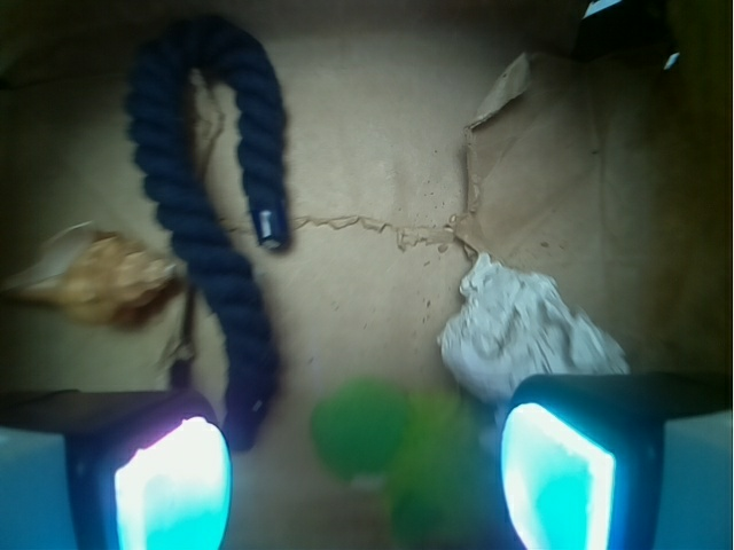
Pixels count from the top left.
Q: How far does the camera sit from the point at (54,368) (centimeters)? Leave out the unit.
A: 14.3
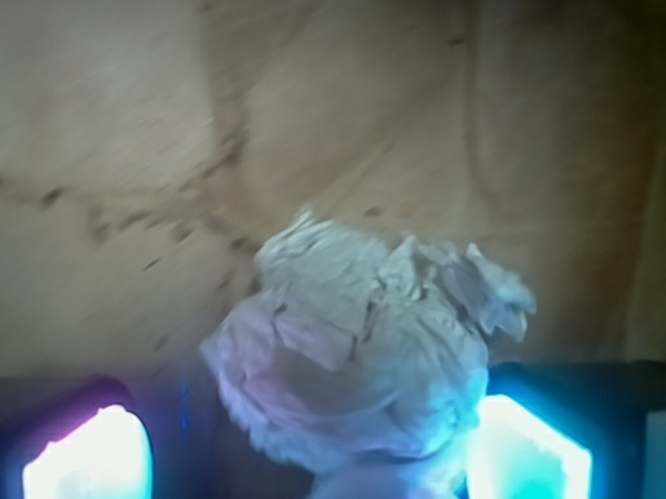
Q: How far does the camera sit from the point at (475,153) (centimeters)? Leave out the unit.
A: 9.0
